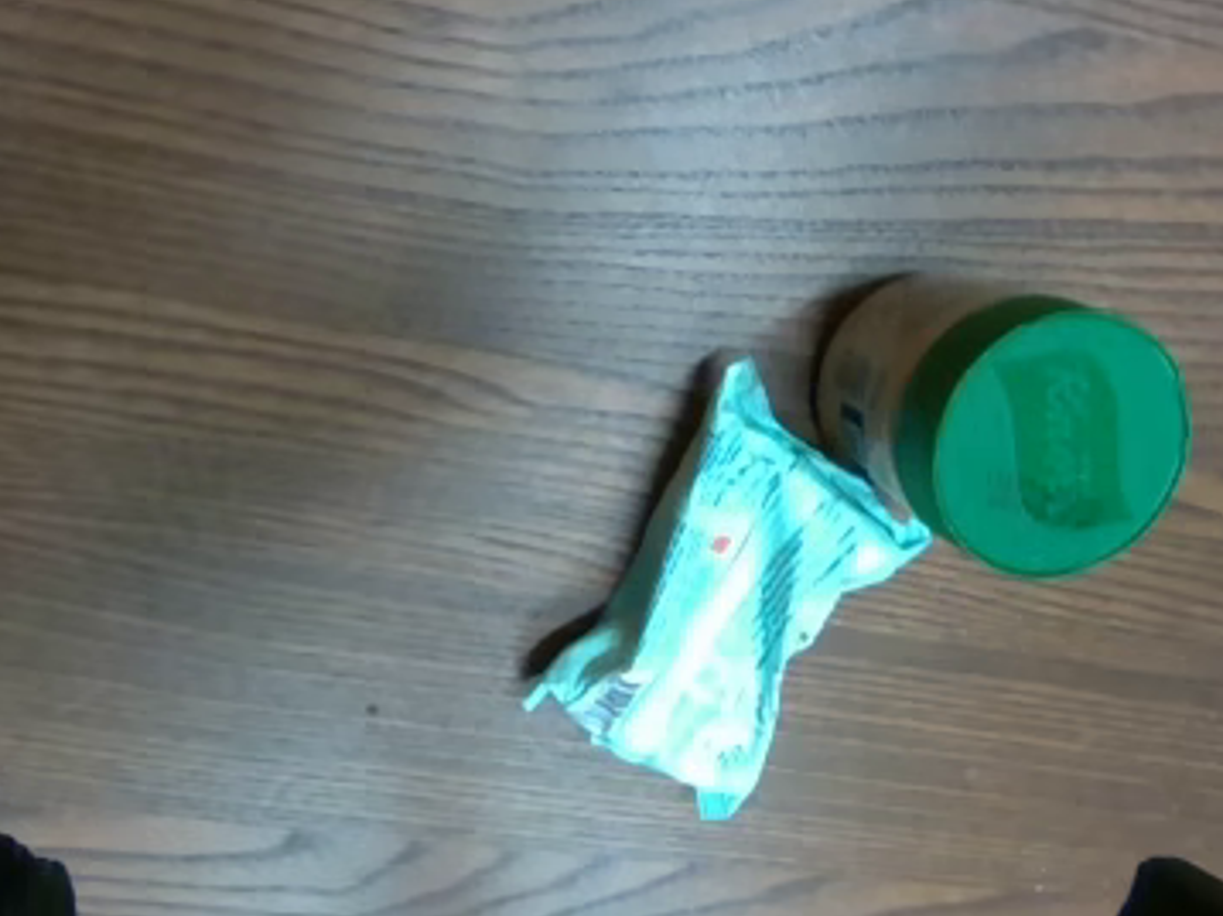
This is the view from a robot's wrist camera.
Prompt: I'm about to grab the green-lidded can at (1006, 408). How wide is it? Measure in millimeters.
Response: 60

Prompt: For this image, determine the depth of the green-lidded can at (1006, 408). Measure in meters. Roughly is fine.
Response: 0.25

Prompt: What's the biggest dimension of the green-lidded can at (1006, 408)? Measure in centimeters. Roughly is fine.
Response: 9

